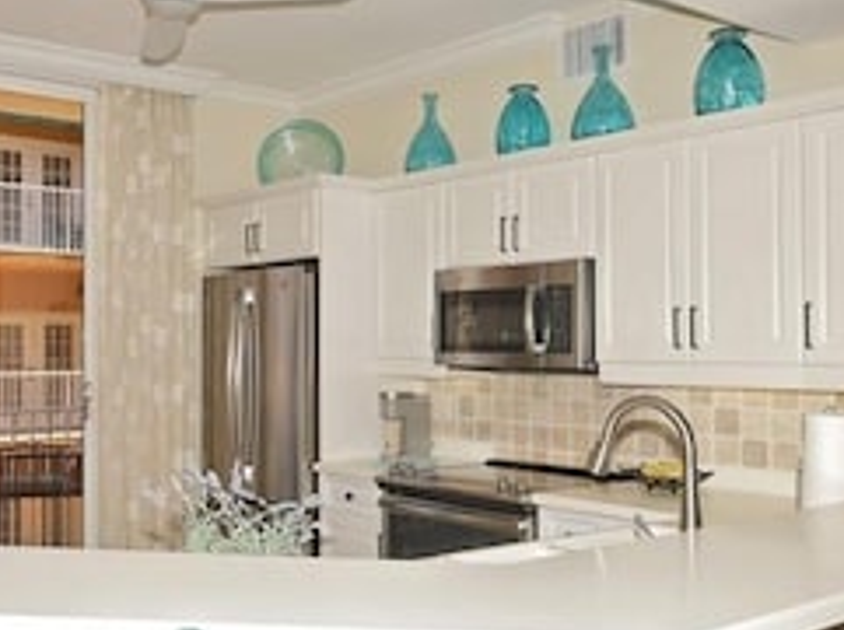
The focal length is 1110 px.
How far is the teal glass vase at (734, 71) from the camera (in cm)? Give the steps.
Endpoints: (729, 26), (729, 112)
Actual size ≈ 27.9 cm
Apparent size = 112 - 26 = 86 px
Depth = focal length * actual size / apparent size = 1110 * 27.9 / 86 = 360.1 cm
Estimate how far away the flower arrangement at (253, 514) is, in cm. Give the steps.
Endpoints: (182, 508), (316, 512)
Actual size ≈ 31.3 cm
Apparent size = sqrt((316 - 182)^2 + (512 - 508)^2) = 134 px
Depth = focal length * actual size / apparent size = 1110 * 31.3 / 134 = 259.3 cm
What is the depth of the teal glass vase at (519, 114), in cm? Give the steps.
Endpoints: (523, 82), (523, 152)
Actual size ≈ 27.2 cm
Apparent size = 152 - 82 = 70 px
Depth = focal length * actual size / apparent size = 1110 * 27.2 / 70 = 431.3 cm
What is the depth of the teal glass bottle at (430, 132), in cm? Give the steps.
Endpoints: (430, 92), (430, 171)
Actual size ≈ 33.5 cm
Apparent size = 171 - 92 = 79 px
Depth = focal length * actual size / apparent size = 1110 * 33.5 / 79 = 470.7 cm
